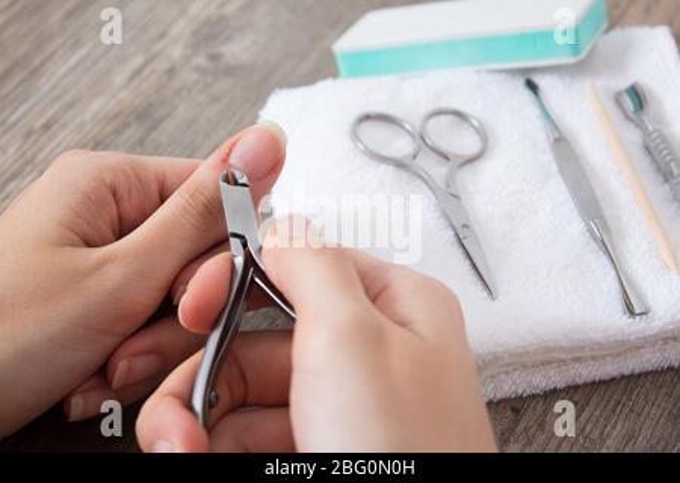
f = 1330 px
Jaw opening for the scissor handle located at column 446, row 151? 3.1 centimetres.
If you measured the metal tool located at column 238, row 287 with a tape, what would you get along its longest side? 8.5 centimetres.
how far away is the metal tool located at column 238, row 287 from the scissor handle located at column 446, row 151 16.4 centimetres.
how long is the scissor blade 4.8 centimetres.
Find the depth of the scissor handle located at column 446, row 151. 58.4 centimetres.
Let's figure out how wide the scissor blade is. 0.8 centimetres.
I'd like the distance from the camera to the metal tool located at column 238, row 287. 45.3 centimetres.
